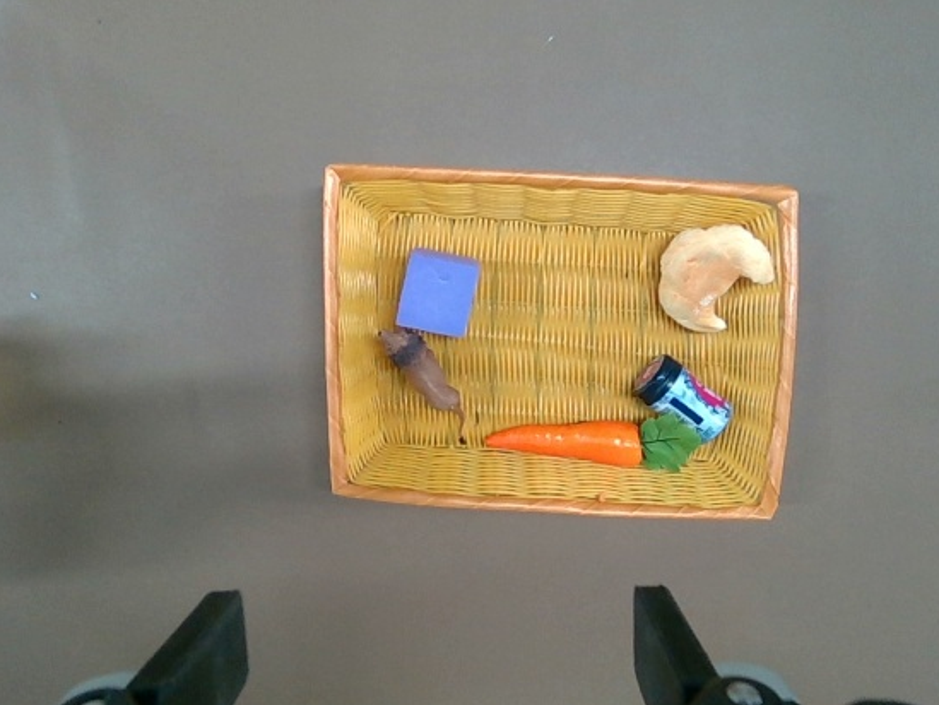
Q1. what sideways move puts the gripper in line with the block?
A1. left by 2.2 cm

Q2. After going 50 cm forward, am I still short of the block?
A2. no

